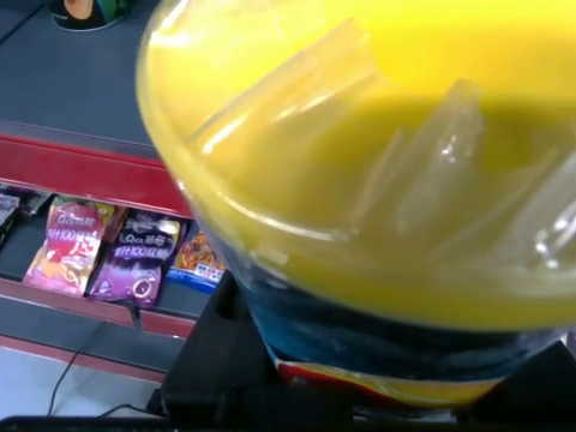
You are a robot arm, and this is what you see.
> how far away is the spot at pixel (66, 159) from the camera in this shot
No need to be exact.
29 centimetres.
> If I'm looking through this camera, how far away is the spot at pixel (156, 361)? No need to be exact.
100 centimetres.
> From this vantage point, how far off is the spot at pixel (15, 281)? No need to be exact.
71 centimetres.
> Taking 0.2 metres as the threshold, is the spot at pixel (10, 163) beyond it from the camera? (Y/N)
Y.
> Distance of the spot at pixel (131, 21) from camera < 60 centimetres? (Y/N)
Y.
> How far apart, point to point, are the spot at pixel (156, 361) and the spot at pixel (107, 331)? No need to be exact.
15 centimetres.
